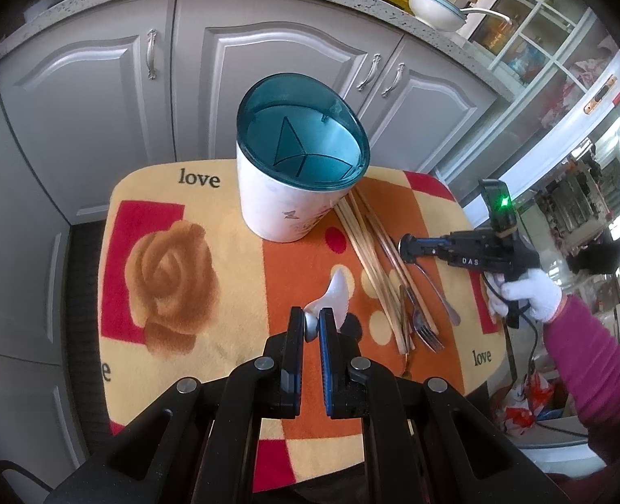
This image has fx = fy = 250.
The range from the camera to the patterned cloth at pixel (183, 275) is 0.231 m.
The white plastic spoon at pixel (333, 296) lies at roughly 0.166 m from the camera.
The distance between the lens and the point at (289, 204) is 0.200 m.
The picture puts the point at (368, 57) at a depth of 0.406 m.
